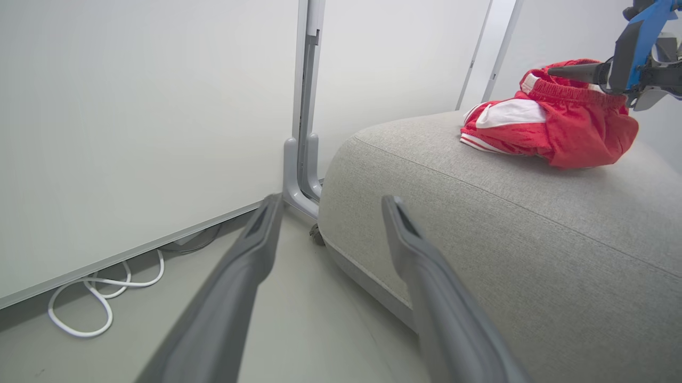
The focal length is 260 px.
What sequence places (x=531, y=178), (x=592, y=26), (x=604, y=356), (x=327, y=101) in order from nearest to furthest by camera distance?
(x=604, y=356)
(x=531, y=178)
(x=327, y=101)
(x=592, y=26)

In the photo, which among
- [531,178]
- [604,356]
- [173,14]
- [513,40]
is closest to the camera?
[604,356]

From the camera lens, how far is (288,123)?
2.159 ft

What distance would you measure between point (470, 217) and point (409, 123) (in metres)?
0.229

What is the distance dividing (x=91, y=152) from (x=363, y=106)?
0.673 metres

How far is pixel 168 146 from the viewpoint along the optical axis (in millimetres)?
470

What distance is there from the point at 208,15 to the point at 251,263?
0.510 metres

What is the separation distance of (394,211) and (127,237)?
1.891 feet

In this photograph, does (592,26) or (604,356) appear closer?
(604,356)

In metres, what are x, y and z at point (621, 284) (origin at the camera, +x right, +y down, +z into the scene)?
(0.265, 0.097, 0.232)

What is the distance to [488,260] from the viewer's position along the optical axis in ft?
1.004

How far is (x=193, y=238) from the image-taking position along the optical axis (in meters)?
0.634

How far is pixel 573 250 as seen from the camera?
0.258 metres

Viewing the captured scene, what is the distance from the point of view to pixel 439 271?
0.214 ft

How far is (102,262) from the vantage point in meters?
0.460

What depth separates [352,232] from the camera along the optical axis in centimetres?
46.2

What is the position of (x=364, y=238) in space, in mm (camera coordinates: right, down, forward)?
(40, 95, 443)

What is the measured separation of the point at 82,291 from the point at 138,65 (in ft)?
1.458

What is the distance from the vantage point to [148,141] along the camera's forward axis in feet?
1.450

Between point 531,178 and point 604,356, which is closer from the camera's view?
point 604,356

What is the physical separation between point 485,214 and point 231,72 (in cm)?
49.6

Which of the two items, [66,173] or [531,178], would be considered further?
[66,173]

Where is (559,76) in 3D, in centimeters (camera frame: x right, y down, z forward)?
(28.3, -13.7, 32.8)
